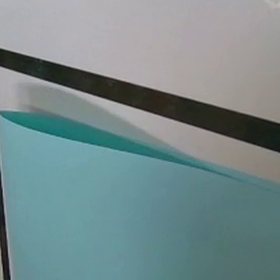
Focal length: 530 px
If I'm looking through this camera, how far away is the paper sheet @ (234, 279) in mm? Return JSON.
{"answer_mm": 80}
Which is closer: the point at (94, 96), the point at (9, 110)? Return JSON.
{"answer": "point at (94, 96)"}
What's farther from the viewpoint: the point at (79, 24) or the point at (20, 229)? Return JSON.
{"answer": "point at (20, 229)"}
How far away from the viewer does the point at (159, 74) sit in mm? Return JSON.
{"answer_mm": 84}
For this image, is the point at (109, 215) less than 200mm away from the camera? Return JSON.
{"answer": true}
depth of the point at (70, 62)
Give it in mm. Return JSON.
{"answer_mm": 101}
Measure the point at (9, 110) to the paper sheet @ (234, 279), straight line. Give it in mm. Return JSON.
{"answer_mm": 66}
